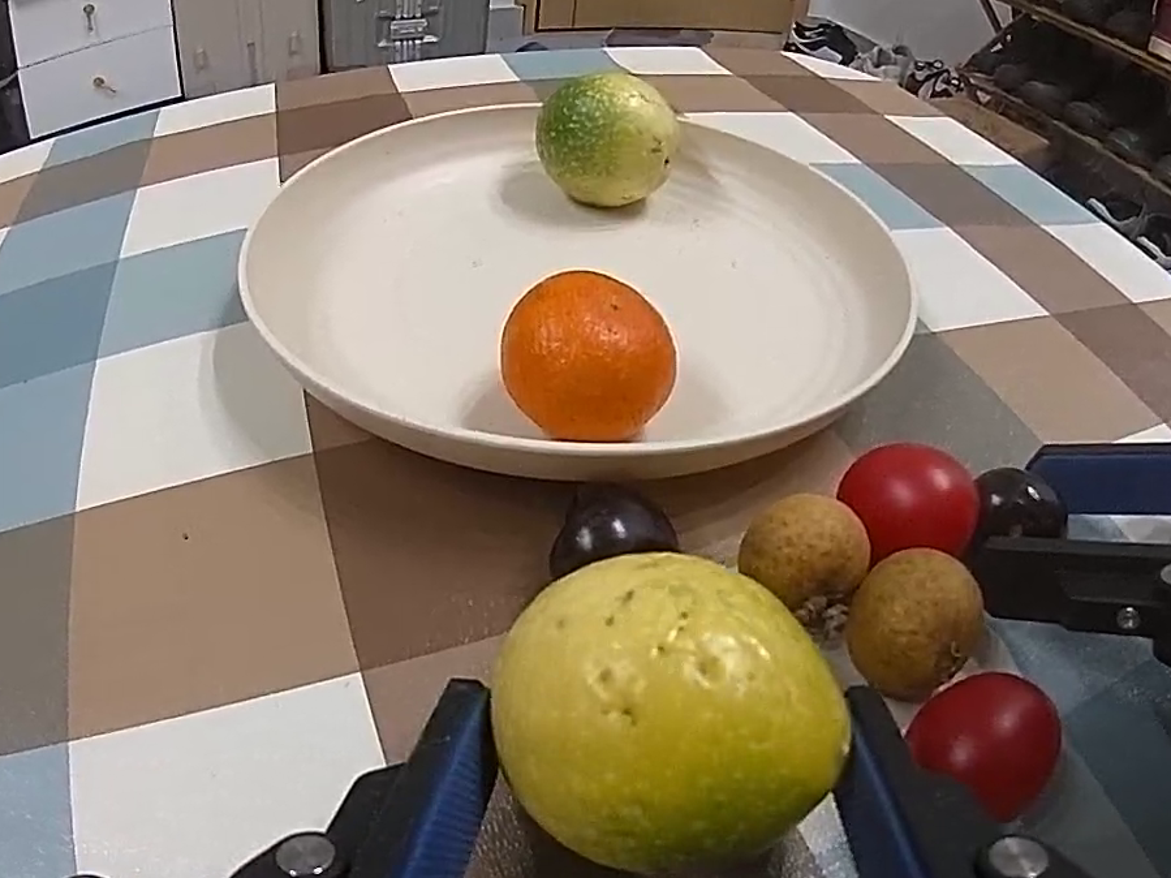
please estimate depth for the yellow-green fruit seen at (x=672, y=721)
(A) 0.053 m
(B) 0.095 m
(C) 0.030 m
B

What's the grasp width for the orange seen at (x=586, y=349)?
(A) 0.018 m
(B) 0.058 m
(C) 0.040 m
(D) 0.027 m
C

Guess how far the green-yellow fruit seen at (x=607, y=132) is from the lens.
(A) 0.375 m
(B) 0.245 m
B

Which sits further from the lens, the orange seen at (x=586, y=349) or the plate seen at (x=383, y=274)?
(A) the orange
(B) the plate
B

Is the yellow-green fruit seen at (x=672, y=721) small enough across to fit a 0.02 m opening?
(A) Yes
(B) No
B

